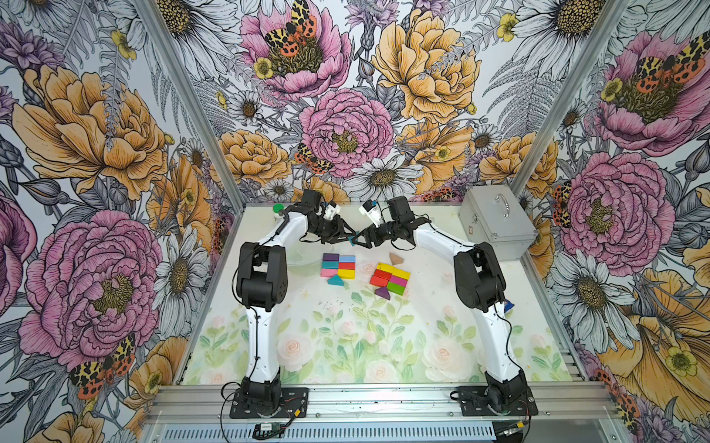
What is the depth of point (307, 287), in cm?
98.7
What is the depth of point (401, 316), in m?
0.919
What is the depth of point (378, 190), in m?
1.233
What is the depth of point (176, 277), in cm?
85.5
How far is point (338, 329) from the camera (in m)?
0.884
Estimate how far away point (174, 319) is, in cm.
84.5
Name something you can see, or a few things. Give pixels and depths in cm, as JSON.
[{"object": "magenta block", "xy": [393, 279], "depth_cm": 99.0}, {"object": "red block", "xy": [385, 275], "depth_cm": 99.8}, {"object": "pink block", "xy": [326, 273], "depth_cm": 100.7}, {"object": "natural wood triangle block", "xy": [395, 259], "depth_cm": 104.0}, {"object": "yellow block", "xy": [345, 274], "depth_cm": 99.9}, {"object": "green block", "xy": [398, 289], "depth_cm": 97.6}]
